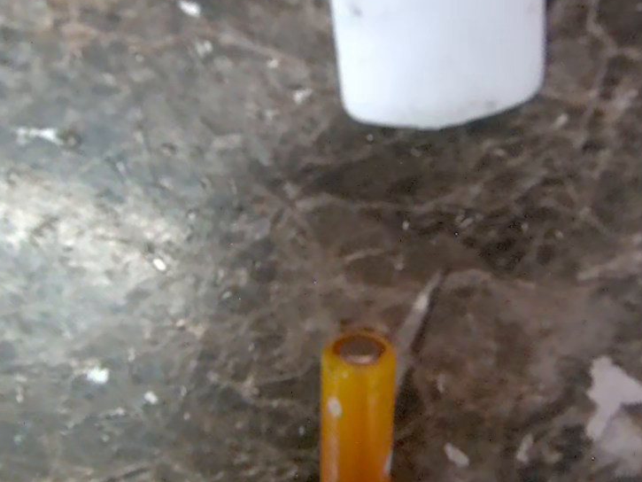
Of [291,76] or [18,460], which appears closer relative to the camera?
[291,76]

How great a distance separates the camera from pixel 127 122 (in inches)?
3.14

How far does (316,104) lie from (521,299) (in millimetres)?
39

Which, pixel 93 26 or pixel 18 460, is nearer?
pixel 93 26

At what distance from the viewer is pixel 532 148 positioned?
0.255 ft

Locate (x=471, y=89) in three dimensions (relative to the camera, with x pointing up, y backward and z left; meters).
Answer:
(0.017, -0.071, -0.019)

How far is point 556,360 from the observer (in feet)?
0.288

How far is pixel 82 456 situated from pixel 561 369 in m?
0.075

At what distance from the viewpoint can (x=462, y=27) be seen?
68 millimetres

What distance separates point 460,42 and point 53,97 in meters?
0.053

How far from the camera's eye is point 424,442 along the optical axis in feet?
0.307

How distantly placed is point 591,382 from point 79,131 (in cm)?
8.0

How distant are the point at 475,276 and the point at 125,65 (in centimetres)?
5.4

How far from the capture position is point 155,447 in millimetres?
96

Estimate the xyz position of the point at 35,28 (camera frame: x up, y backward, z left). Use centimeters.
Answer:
(2.6, -7.6, 3.6)

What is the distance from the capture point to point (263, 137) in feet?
0.261

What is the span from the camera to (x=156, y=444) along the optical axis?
96 mm

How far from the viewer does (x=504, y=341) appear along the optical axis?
0.087 m

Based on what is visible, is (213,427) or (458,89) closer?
(458,89)

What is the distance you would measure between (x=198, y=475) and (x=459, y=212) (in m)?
0.056

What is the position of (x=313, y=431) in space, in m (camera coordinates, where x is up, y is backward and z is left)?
(-0.027, -0.094, 0.001)
